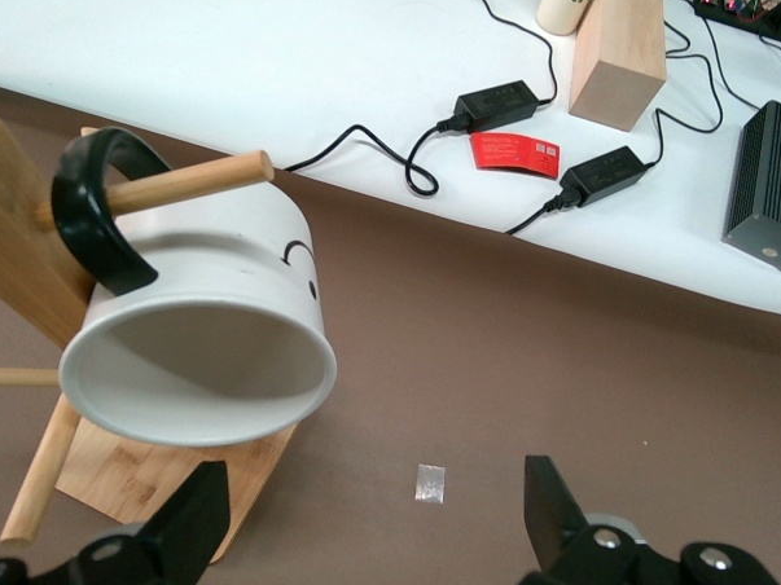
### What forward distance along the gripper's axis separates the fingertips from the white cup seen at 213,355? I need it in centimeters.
The approach depth from the fingertips to the white cup seen at 213,355 is about 6.7 centimeters.

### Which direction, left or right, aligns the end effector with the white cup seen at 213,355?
From the hand's current position, the white cup seen at 213,355 is to the left.

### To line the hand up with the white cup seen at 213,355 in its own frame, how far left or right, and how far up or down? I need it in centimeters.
To center the white cup seen at 213,355 on the tool axis, the gripper moves 8.0 centimeters to the left and 2.2 centimeters up.

